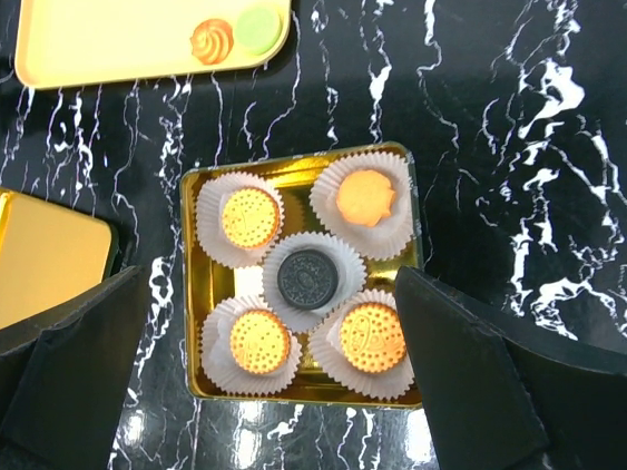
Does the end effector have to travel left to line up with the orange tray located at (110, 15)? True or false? true
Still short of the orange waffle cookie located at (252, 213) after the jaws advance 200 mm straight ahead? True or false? false
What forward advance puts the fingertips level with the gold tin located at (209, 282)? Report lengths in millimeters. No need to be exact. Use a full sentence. The remaining forward travel before the fingers are even with the gold tin located at (209, 282) is 108 mm.
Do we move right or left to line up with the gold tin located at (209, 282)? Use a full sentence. Measured against the claw, the gold tin located at (209, 282) lies left.
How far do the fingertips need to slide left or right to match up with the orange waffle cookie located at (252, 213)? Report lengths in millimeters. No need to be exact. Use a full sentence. The lateral shift required before the jaws line up with the orange waffle cookie located at (252, 213) is 16 mm to the left.
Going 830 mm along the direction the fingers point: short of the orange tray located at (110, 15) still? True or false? false
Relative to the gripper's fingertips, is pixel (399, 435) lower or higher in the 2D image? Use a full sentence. Pixel (399, 435) is lower in the 2D image.
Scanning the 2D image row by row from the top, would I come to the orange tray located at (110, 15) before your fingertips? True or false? True.
